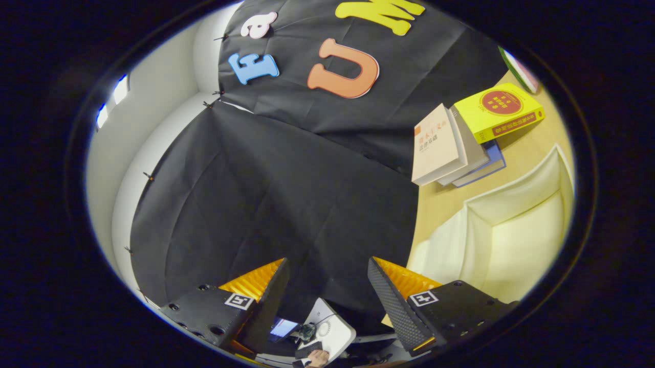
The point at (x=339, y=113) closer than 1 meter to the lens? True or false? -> True.
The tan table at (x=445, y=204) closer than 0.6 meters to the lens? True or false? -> True.
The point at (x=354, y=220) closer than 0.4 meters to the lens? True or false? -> False.
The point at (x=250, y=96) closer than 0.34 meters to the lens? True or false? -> False.
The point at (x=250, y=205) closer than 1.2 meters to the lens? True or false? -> True.
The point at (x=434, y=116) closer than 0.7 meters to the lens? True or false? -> True.
